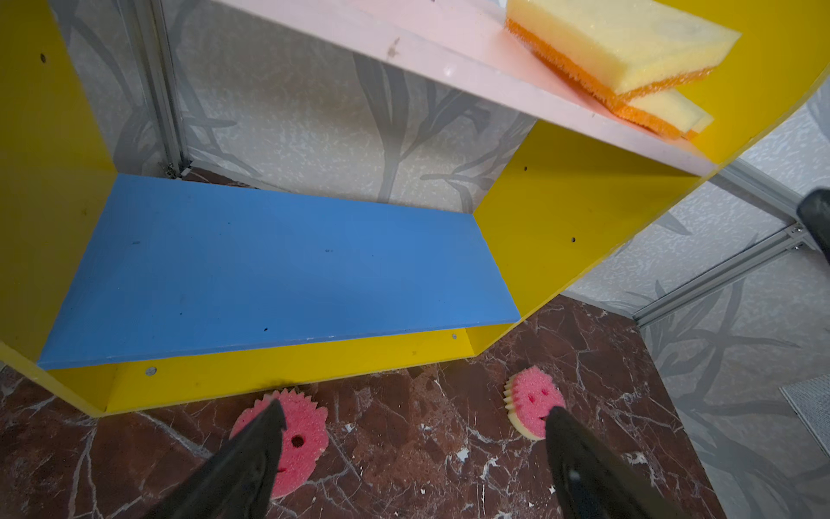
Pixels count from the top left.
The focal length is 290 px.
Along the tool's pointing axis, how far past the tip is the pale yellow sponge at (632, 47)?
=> 115 millimeters
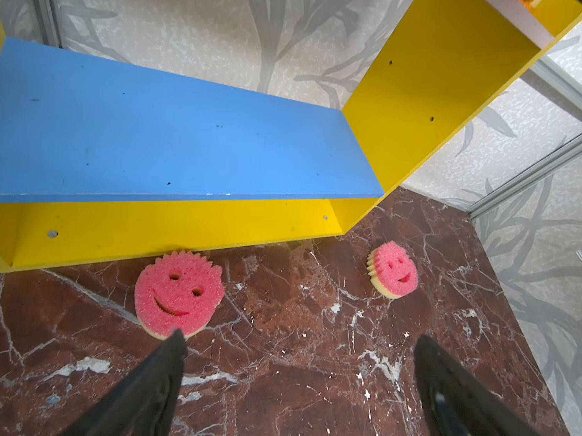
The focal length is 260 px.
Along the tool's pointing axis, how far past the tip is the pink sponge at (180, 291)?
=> 186 millimeters
